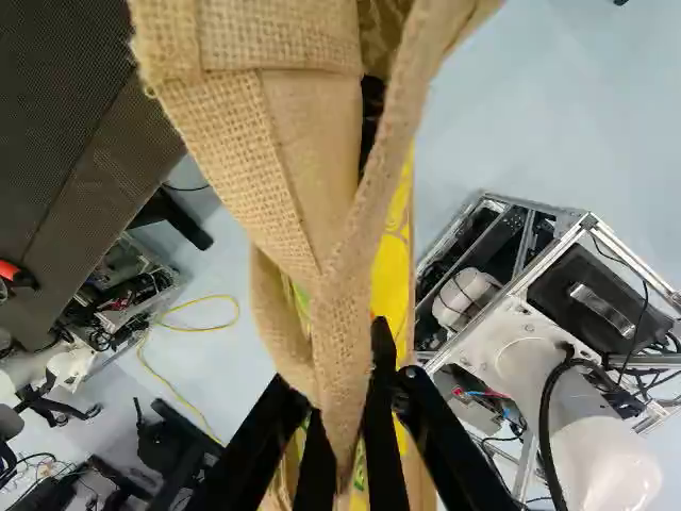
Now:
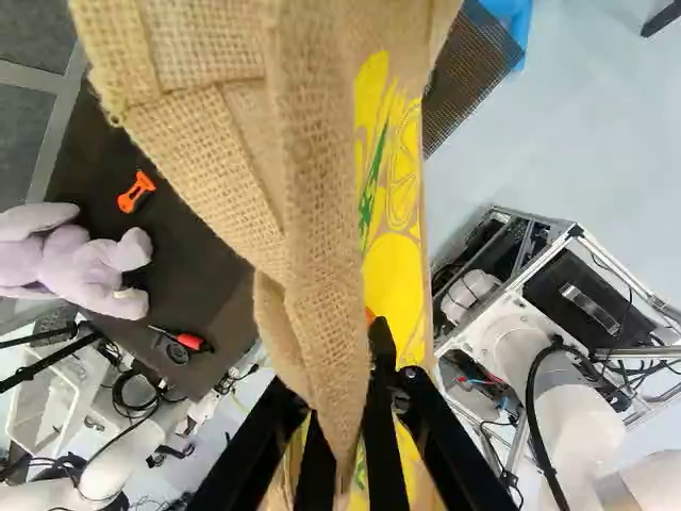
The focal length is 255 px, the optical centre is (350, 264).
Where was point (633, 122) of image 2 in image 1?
[593, 106]
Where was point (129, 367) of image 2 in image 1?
out of view
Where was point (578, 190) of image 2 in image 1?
[525, 173]
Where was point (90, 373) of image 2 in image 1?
out of view
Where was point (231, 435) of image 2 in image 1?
[139, 401]
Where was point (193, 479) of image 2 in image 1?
[99, 443]
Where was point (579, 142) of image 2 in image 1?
[533, 118]
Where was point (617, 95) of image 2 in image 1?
[581, 71]
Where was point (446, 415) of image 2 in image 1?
on the gripper
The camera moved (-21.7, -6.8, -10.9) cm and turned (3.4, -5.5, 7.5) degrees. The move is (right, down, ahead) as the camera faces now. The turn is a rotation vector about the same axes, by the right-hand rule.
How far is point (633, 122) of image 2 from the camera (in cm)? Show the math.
In image 1: (593, 106)
Lens distortion: too large to triangulate
Estimated depth ≈ 87.3 cm
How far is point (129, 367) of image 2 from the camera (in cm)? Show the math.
In image 1: out of view, so can't triangulate
Estimated depth ≈ 92.5 cm
